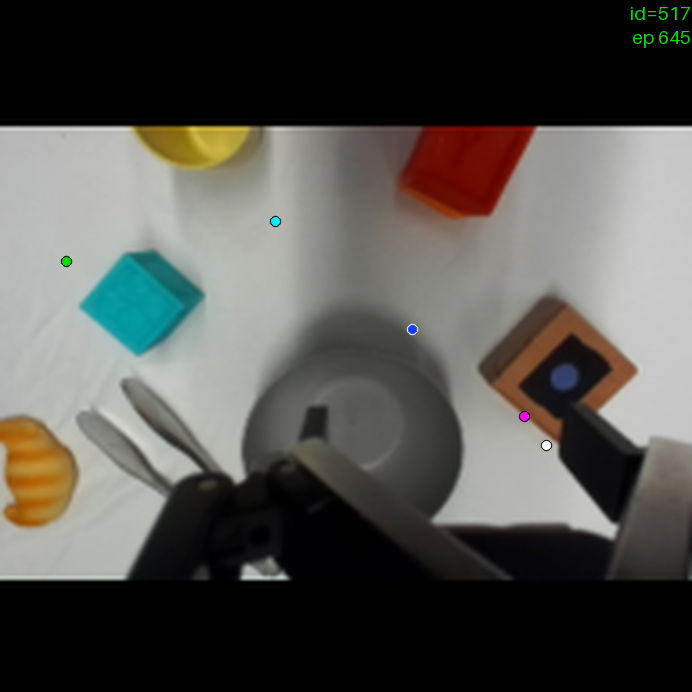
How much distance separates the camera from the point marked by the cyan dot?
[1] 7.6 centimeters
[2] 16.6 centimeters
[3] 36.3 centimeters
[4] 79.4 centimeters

3

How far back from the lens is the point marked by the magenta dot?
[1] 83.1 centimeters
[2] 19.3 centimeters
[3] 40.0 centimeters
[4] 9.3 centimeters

3

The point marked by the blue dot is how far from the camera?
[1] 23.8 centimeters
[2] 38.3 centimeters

2

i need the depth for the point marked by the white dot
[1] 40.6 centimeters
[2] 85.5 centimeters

1

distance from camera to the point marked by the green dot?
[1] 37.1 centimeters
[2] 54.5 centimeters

1

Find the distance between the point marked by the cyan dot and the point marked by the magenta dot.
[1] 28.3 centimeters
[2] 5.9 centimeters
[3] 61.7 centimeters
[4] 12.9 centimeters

1

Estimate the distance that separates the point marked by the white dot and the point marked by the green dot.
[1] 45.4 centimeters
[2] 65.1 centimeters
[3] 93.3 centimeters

1

